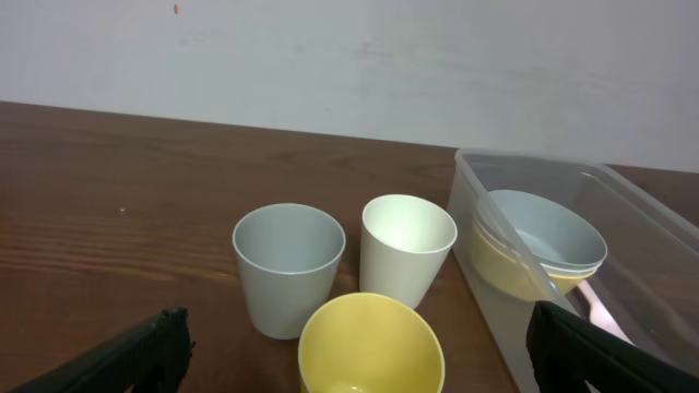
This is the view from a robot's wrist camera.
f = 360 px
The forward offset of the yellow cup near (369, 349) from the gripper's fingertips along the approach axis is 0.090 m.
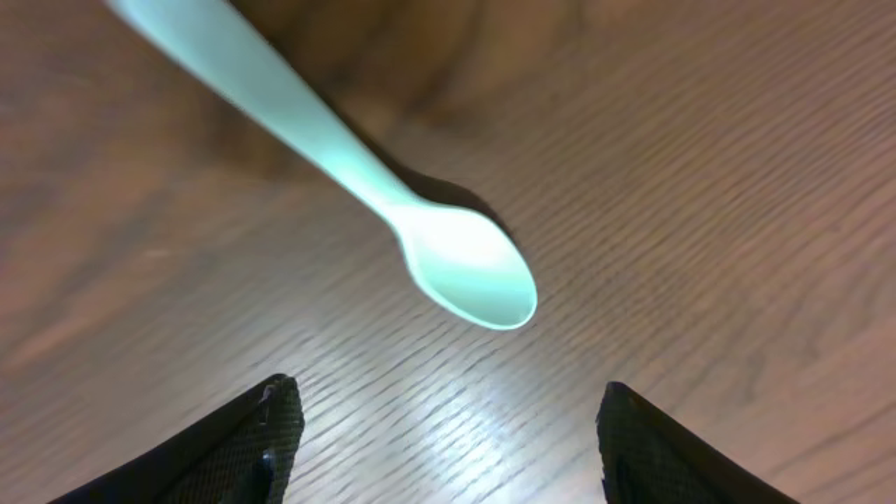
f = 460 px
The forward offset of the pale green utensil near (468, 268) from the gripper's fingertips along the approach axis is 0.074 m.
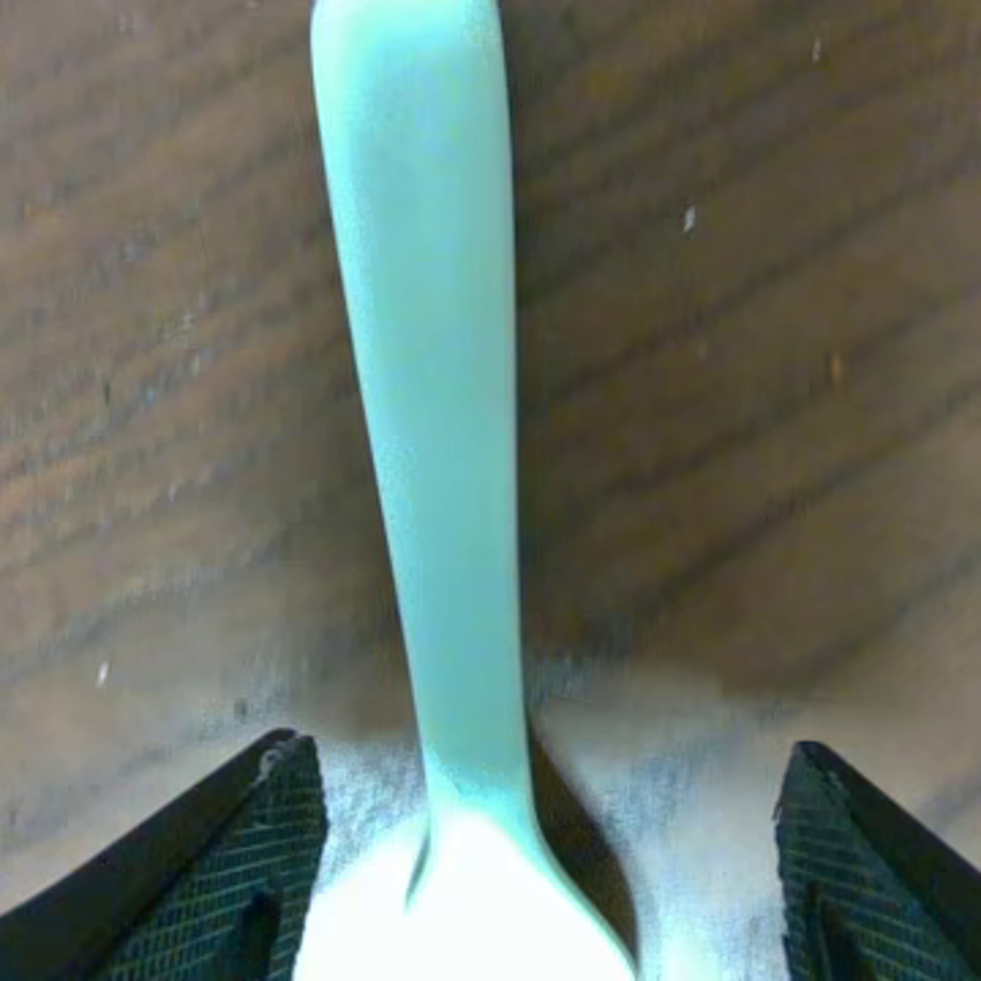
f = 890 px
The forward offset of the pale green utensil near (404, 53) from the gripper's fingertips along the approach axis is 0.042 m.
